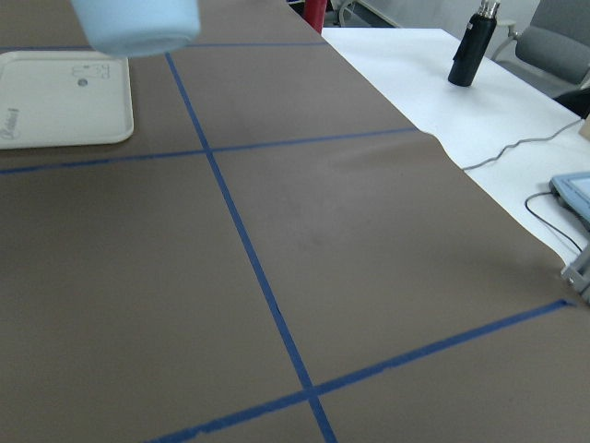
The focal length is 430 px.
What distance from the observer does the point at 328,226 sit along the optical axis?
56.7 centimetres

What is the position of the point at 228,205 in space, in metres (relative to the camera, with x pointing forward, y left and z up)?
(0.571, 0.091, 0.020)

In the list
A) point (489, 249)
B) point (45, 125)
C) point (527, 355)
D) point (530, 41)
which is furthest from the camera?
point (530, 41)

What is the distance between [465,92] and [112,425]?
121.0cm

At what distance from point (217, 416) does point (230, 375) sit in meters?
0.04

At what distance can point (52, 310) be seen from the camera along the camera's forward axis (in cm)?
42.1

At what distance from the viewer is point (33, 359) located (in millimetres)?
382

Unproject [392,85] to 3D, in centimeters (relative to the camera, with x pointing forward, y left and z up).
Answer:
(119.7, -27.0, 37.8)

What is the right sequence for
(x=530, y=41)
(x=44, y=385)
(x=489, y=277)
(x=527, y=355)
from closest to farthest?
1. (x=44, y=385)
2. (x=527, y=355)
3. (x=489, y=277)
4. (x=530, y=41)

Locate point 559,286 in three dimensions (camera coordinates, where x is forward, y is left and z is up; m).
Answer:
(0.542, -0.335, -0.085)

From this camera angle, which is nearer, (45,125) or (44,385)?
(44,385)

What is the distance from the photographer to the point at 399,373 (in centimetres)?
42.3

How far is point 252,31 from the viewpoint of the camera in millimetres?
1057

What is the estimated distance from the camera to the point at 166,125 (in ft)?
2.28

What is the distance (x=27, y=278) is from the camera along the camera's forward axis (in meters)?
0.44

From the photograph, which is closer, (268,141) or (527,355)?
(527,355)

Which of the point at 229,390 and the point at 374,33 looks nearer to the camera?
the point at 229,390

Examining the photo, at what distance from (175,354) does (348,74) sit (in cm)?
74.3

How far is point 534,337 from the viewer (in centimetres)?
47.8

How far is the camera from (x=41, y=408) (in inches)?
13.88

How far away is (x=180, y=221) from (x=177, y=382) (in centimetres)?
21.5

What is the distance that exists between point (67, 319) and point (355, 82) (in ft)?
2.39

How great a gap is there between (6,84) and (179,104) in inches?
11.29
